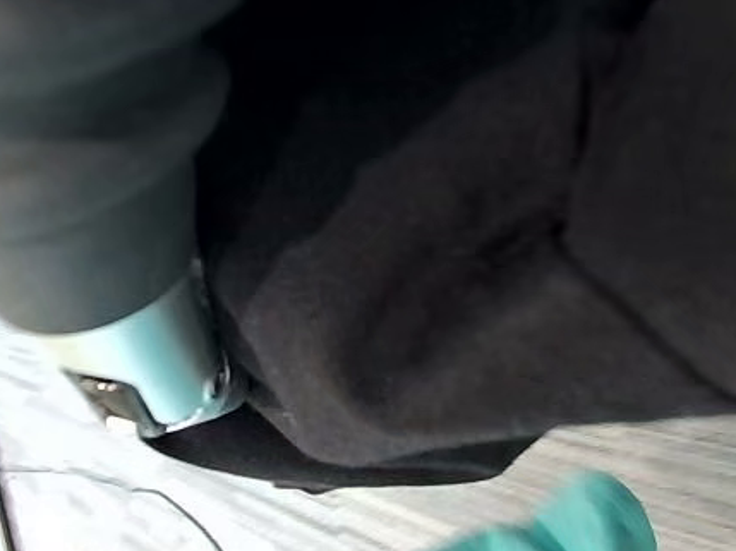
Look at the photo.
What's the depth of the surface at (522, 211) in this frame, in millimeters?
I'd estimate 89 millimeters.
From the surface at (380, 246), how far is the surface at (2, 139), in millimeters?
Roughly 57 millimeters.
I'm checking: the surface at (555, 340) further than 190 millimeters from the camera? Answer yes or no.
no
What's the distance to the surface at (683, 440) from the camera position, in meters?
Around 0.65 meters.
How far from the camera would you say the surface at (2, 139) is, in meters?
Roughly 0.06 meters.
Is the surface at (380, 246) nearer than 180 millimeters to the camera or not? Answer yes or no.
yes
